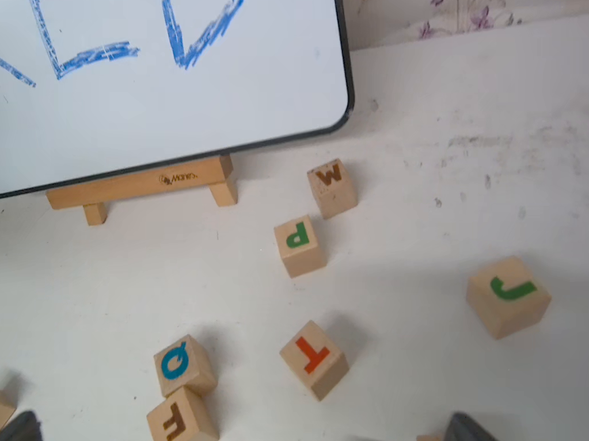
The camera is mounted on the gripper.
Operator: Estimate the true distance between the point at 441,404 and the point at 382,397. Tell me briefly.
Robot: Just about 3.2 cm.
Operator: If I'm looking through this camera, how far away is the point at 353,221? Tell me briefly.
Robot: Approximately 32.7 cm.
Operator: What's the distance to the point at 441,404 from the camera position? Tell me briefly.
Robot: Looks like 24.1 cm.
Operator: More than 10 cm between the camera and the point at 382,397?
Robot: Yes
